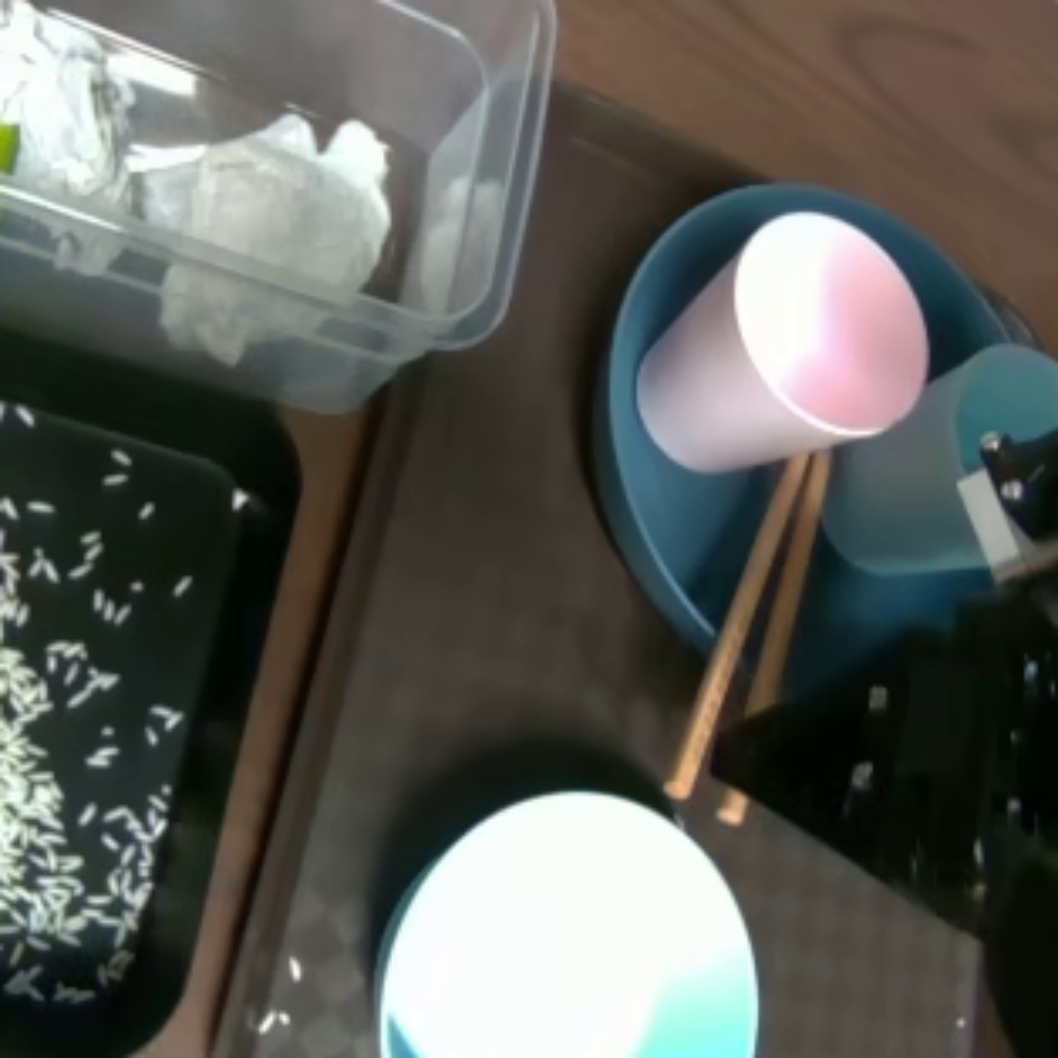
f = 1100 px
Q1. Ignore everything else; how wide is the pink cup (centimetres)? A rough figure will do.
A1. 10

